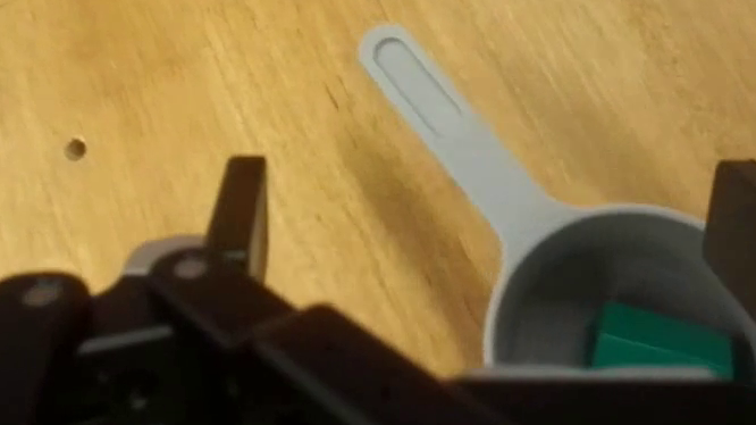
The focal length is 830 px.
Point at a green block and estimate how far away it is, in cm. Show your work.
Position in the image: (641, 340)
Edges: (595, 334), (731, 346)
Span in the image = sqrt((731 - 595)^2 + (346 - 334)^2) = 137 px
Actual span ≈ 4.0 cm
Depth = focal length * actual span / span in the image = 830 * 4.0 / 137 = 24.2 cm
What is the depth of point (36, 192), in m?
0.349
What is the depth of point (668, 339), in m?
0.250
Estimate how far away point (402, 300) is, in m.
0.307
